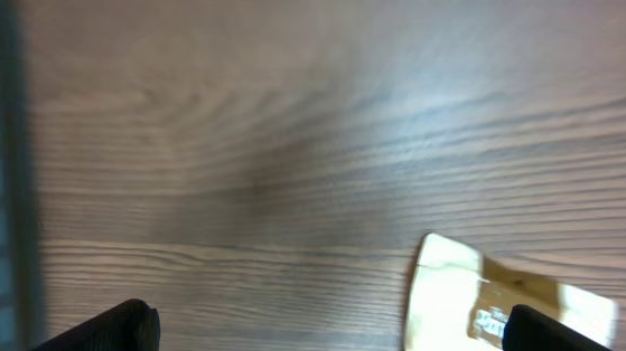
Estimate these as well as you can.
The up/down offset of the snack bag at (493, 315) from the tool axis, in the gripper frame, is 0.12 metres down.
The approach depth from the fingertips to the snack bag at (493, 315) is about 0.13 metres.
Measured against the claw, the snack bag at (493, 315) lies right.
